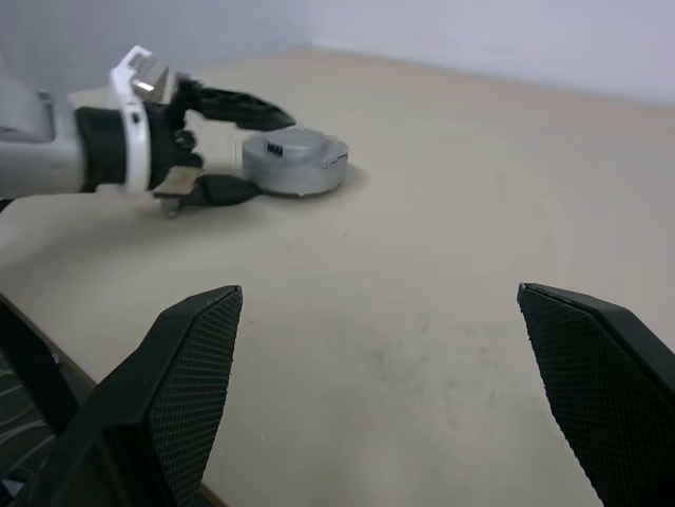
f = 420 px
The surface at x=429, y=299 appears at a camera distance of 251 mm.
The z-distance from the camera to the surface at x=173, y=108 is 276 mm.
The surface at x=446, y=401 sits 195 mm from the camera.
Comparing the surface at x=486, y=477 with the surface at x=264, y=238, the nearer to the camera is the surface at x=486, y=477.
The real-world distance between the surface at x=429, y=299 and the surface at x=352, y=341 is approximately 58 mm.
